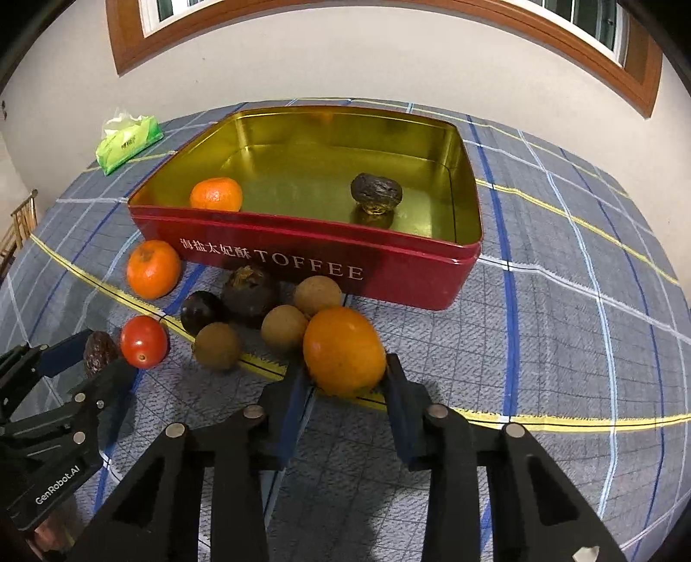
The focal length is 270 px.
the large orange at <344, 352> grasp width ... 3.2 centimeters
the small red fruit at <142, 338> camera depth ... 11.2 centimeters
camera depth of the large orange at <344, 352> ... 10.1 centimeters
